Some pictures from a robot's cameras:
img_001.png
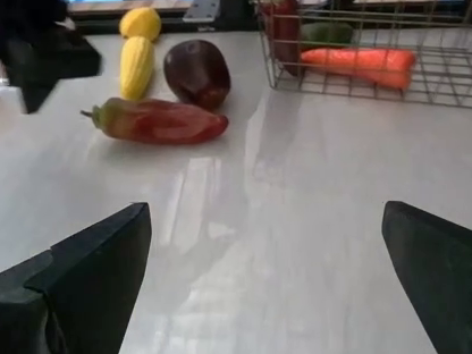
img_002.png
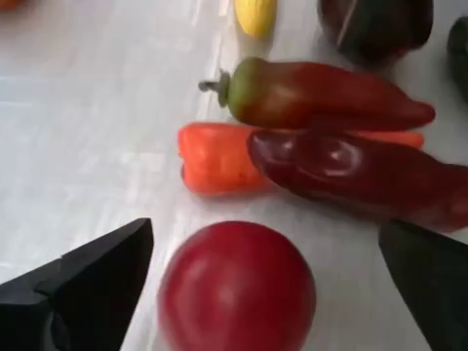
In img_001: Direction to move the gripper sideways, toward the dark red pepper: left.
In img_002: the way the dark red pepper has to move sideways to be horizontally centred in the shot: left.
